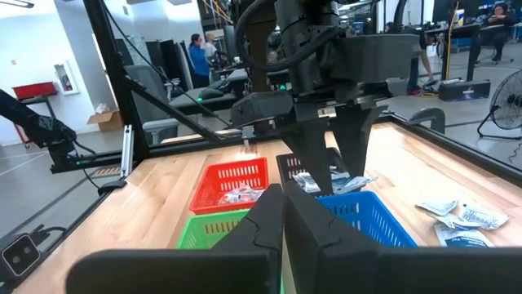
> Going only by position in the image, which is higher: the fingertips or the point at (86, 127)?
The point at (86, 127).
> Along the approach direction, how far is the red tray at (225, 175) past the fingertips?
13.6 inches.
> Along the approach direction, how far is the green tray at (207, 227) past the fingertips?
7.3 inches.
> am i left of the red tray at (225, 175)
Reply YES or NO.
NO.
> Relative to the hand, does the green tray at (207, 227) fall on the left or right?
Left.
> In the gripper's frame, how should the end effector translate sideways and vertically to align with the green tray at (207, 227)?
3.0 inches to the left and 6.3 inches down.
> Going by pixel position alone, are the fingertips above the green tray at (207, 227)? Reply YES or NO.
YES.
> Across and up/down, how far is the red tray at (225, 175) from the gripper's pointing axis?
2.9 inches to the left and 6.4 inches down.
